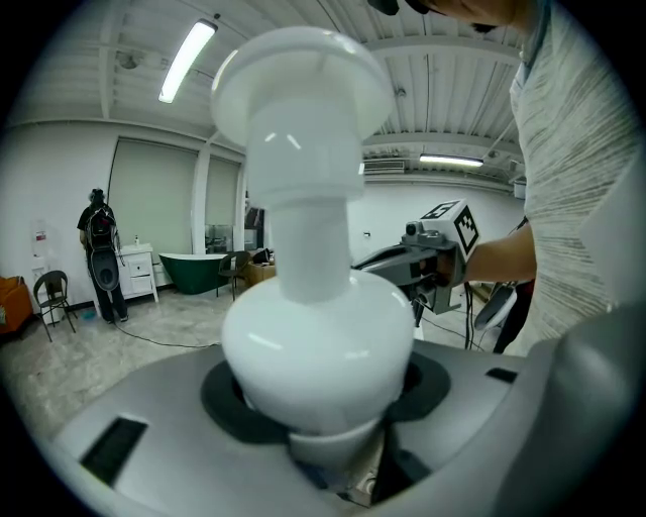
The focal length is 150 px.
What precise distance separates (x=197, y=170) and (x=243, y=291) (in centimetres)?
240.8

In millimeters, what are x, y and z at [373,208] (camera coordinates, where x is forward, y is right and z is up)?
(3861, 1292, 1304)

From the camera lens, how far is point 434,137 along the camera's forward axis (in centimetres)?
175.1

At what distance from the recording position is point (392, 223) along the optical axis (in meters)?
3.691

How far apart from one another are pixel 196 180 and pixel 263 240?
222.6 cm

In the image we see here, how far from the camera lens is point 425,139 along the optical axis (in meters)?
1.830

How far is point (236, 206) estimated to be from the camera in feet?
10.163

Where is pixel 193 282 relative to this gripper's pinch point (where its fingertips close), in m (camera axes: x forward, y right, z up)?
(1.820, -2.064, -0.334)

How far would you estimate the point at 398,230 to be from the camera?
3.635 m

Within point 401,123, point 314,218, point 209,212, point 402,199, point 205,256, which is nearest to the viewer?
point 314,218

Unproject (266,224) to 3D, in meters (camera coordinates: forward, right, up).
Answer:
(3.923, -1.574, 0.885)

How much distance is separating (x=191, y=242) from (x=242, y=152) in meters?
2.138

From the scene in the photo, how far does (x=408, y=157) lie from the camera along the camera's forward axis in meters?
2.664

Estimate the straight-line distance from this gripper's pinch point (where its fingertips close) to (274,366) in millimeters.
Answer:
66

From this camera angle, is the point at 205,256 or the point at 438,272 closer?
the point at 438,272

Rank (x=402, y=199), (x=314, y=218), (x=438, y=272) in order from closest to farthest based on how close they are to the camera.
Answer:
(x=314, y=218)
(x=438, y=272)
(x=402, y=199)

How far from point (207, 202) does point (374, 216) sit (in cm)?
390.8

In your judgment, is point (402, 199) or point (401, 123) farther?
point (402, 199)

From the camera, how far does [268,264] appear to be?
243.9 centimetres

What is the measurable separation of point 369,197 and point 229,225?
140.30 inches

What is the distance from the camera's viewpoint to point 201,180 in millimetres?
2188

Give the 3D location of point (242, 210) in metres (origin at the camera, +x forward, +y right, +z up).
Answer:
(3.094, -1.845, 1.049)

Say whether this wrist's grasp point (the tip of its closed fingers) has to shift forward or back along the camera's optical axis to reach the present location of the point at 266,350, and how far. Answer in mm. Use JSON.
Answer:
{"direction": "back", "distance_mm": 57}

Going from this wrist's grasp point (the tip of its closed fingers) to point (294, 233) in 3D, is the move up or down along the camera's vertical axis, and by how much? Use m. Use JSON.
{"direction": "up", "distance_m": 0.062}

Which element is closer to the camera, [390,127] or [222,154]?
[390,127]

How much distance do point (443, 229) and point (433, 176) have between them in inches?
156.90

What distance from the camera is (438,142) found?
68.80 inches
